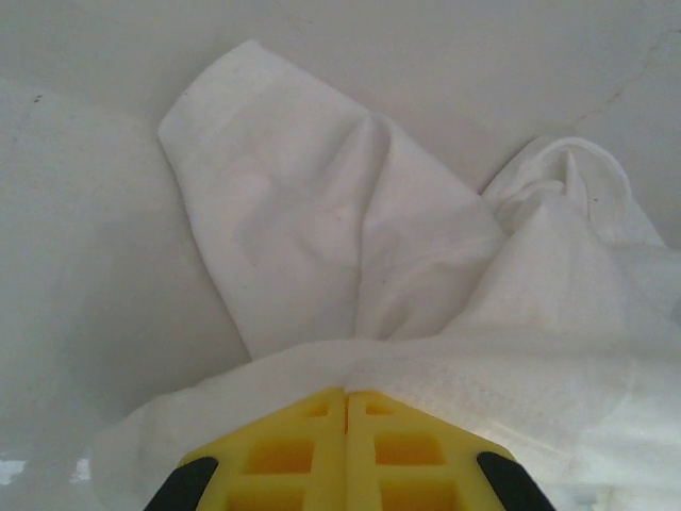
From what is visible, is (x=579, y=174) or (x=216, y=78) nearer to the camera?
(x=216, y=78)

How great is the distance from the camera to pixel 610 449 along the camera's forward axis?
5.70 inches

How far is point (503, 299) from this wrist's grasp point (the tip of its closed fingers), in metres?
0.094

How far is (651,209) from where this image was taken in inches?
12.75

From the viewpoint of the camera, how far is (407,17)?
0.735 ft

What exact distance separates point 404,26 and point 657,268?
0.777ft

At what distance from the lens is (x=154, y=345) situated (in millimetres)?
177

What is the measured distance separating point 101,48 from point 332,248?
0.416ft

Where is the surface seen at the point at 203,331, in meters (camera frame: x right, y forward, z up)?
(-0.061, 0.185, -0.034)

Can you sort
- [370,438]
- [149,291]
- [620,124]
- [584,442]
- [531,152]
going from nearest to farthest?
1. [370,438]
2. [584,442]
3. [149,291]
4. [531,152]
5. [620,124]

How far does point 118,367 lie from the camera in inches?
6.76

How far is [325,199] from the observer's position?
7.88 inches

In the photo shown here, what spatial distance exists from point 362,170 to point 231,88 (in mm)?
69

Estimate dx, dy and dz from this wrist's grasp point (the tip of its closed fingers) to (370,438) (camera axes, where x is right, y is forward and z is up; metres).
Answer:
(0.003, -0.024, 0.004)

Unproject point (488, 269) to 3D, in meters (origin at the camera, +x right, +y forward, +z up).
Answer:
(0.060, 0.170, -0.006)

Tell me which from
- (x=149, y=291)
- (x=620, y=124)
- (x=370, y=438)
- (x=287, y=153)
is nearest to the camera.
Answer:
(x=370, y=438)

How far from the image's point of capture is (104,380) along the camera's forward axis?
170 mm

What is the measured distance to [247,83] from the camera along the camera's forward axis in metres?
0.188

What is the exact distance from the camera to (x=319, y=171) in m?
0.204

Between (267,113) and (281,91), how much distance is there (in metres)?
0.013

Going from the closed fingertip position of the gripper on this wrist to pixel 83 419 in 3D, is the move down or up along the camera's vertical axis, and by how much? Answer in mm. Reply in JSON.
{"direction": "down", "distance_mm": 32}

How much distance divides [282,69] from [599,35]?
23.9cm

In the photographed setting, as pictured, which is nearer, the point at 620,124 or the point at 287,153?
the point at 287,153

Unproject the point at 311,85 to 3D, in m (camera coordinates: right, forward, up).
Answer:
(-0.014, 0.202, 0.082)

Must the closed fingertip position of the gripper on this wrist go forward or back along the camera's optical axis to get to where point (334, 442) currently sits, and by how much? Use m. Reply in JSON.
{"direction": "back", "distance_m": 0.025}

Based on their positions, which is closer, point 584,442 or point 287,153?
point 584,442

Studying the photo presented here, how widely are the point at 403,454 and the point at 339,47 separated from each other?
0.194m
